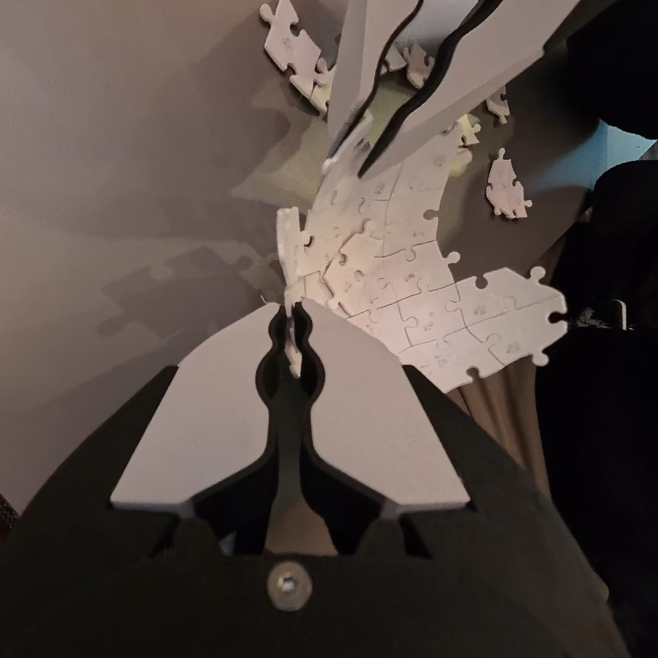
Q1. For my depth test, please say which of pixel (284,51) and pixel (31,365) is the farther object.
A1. pixel (284,51)

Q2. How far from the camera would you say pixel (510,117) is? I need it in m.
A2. 0.290

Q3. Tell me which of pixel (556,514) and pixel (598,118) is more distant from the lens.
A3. pixel (598,118)

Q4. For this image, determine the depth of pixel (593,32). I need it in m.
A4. 0.303

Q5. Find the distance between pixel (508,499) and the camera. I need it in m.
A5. 0.067

